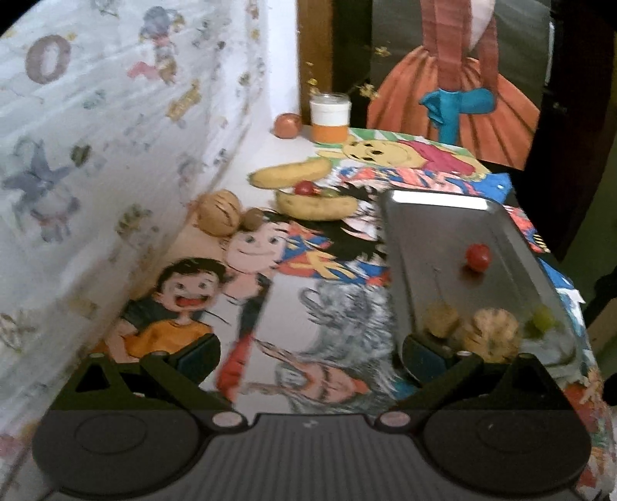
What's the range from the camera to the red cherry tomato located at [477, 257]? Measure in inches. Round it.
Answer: 11
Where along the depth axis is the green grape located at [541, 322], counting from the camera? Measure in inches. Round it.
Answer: 8
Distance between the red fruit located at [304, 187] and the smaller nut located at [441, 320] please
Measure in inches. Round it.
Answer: 10
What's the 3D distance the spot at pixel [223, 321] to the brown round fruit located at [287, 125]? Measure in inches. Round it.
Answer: 20
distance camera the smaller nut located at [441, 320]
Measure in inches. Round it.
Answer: 9
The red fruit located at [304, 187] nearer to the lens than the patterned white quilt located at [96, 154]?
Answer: No.
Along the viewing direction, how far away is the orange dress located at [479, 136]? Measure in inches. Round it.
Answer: 30
